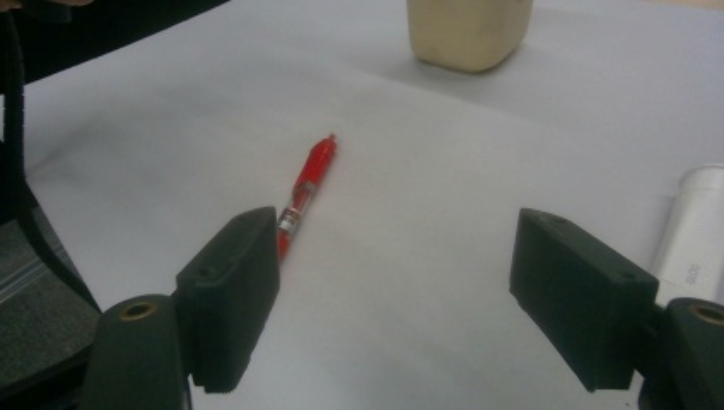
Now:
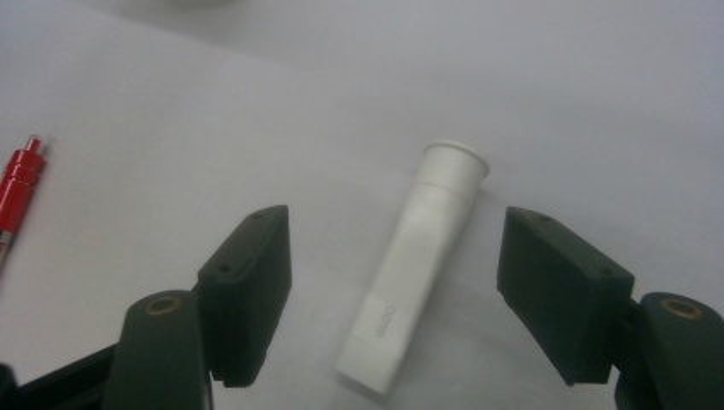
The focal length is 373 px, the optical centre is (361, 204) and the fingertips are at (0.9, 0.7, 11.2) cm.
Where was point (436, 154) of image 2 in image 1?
[708, 172]
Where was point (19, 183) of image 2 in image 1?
[324, 159]
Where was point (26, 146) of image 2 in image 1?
[328, 136]
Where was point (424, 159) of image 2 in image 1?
[691, 179]
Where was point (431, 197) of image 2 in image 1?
[714, 197]
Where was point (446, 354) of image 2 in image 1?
out of view
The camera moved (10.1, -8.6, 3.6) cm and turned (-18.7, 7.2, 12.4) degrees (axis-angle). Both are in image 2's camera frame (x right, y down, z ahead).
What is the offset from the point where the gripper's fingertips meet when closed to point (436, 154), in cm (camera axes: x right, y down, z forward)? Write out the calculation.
Same point in image 1: (708, 172)
Lens distortion: small
Corrected for the turn = (708, 172) rotated by (18.7, -7.2, -12.4) degrees = (635, -21)
Shift in x = 635 - 436 = 199 px
Pixels from centre = 635 - 361 = 274 px
Depth = (focal length × move right - pixels from centre × move ahead) / shift = (373 × 10.1 - 274 × 3.6) / 199 = (3767.3 - 986.4) / 199 = 2780.9 / 199 = 14.0 cm
Right of the camera = (x - centre x) × depth / focal length = (436 - 361) × 14.0 / 373 = 2.8 cm
Down from the camera = (y - centre y) × depth / focal length = (154 - 204) × 14.0 / 373 = -1.9 cm
Offset = (right, down, depth) - fingertips = (2.8, -1.9, 14.0) - (0.9, 0.7, 11.2) = (1.9, -2.6, 2.8) cm
Would the fingertips close on that exact spot? no
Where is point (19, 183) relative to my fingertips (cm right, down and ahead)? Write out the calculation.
Same point in image 1: (324, 159)
Lens distortion: small
Corrected for the turn = (324, 159) rotated by (18.7, -7.2, -12.4) degrees = (245, 40)
Shift in x = 245 - 19 = 226 px
Pixels from centre = 245 - 361 = -116 px
Depth = (focal length × move right - pixels from centre × move ahead) / shift = (373 × 10.1 - (-116) × 3.6) / 226 = (3767.3 - (-417.6)) / 226 = 4184.9 / 226 = 18.5 cm
Right of the camera ≈ -17.2 cm
Down from the camera ≈ -1.1 cm
Offset = (right, down, depth) - fingertips = (-17.2, -1.1, 18.5) - (0.9, 0.7, 11.2) = (-18.1, -1.8, 7.3) cm
Would the fingertips close on that exact spot? no
